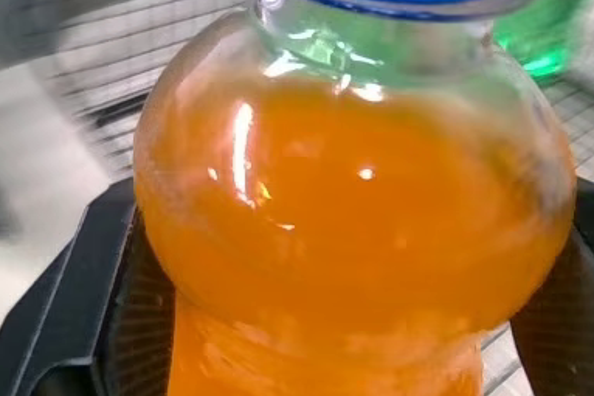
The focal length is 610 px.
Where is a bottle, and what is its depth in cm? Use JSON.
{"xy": [355, 171], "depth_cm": 6.3}
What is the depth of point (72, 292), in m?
0.07
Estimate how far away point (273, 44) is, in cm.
6.7
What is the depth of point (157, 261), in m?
0.07
